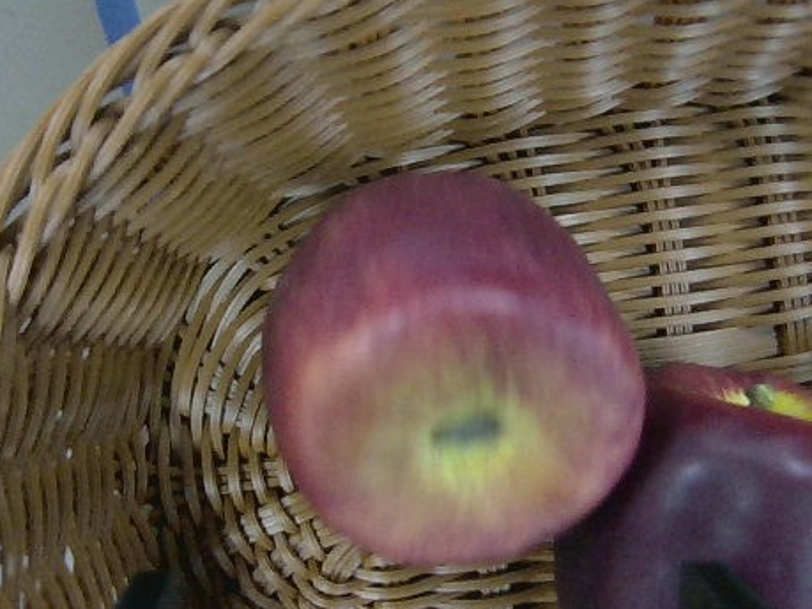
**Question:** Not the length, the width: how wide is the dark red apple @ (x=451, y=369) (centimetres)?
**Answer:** Approximately 7.4 cm.

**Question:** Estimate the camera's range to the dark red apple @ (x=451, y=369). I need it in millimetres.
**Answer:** Estimated at 153 mm.

